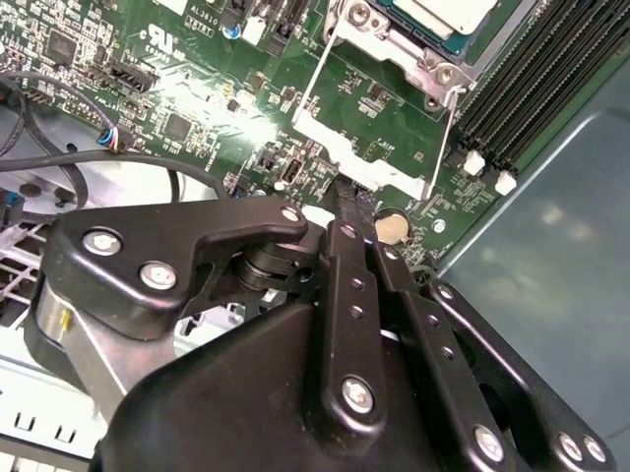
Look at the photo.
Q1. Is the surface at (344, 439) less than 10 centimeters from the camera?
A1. Yes.

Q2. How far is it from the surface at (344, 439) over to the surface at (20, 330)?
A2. 17 centimeters.

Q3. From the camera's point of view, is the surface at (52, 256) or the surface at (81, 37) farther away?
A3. The surface at (81, 37).

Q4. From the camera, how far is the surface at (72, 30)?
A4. 17 centimeters.

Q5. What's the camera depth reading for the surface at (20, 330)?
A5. 16 centimeters.

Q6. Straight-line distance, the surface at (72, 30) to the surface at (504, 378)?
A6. 21 centimeters.

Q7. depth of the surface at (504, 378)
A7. 10 centimeters.

